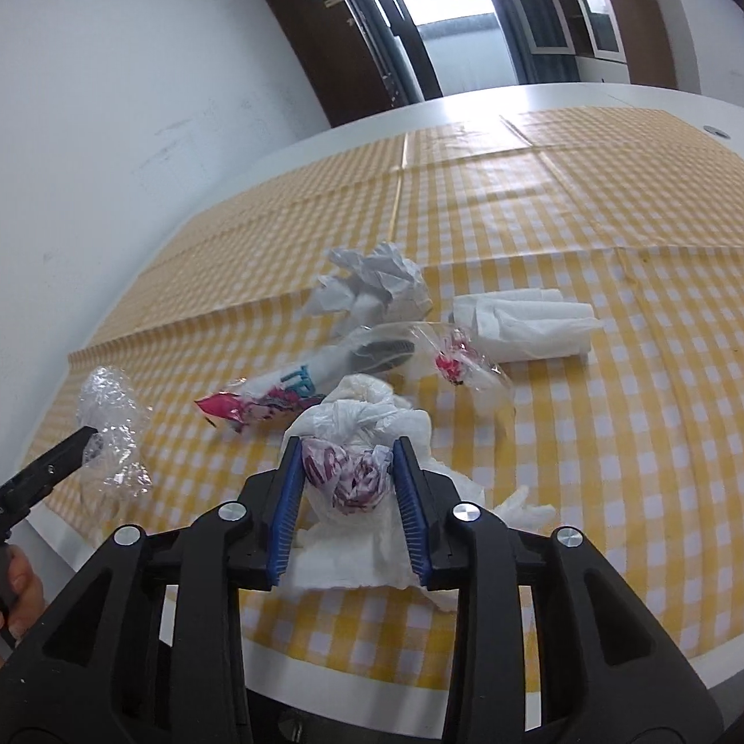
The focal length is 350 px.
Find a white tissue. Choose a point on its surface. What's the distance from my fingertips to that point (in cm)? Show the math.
Where the fingertips would meet: at (350, 459), depth ≈ 12.9 cm
White tissue: at (385, 288), depth ≈ 20.7 cm
Forward = object depth − fingertip depth = 20.7 − 12.9 = 7.8 cm
Right of the fingertips ≈ 2.2 cm
Down from the fingertips ≈ -8.1 cm
Distance = √(forward² + right² + down²) = √(7.8² + 2.2² + (-8.1)²) = 11.5 cm
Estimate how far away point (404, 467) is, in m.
0.102
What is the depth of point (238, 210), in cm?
63.3
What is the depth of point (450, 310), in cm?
22.9
